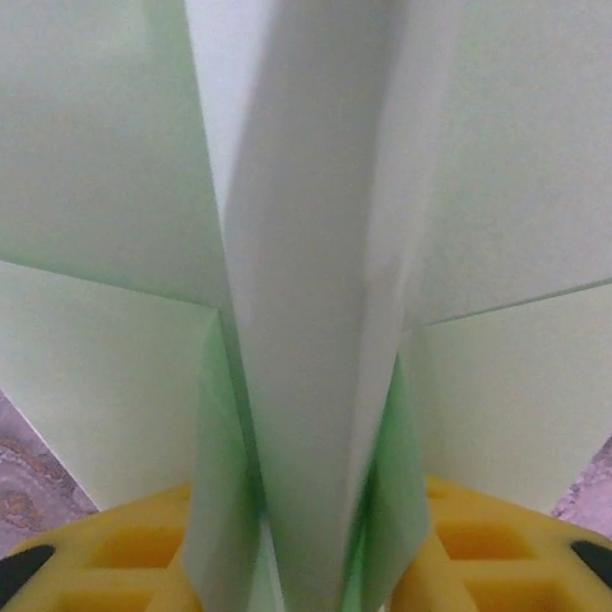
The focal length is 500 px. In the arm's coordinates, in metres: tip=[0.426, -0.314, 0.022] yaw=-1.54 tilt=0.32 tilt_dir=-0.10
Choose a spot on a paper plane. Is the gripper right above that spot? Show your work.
Paper plane: pixel (309, 319)
Going straight down, the gripper lands at: (309, 495)
Error right in the image ~ -0.001 m
Error up in the image ~ 0.036 m
Image right, in the arm's axes = (cos(yaw), sin(yaw)) = (cos(-1.54), sin(-1.54)) = (0.031, -1.000)
Image up, in the arm's axes = (-sin(yaw), cos(yaw)) = (1.000, 0.031)
Move = error right * image right + error up * image up = -0.001 * (0.031, -1.000) + 0.036 * (1.000, 0.031) = (0.036, 0.002) m
Goal = tip + move = (0.426, -0.314) + (0.036, 0.002) = (0.462, -0.312) m
Distance to move = sqrt(0.036**2 + 0.002**2) = 0.036 m
Lined up (within 0.02 m)? 0.036 >= 0.02, so no
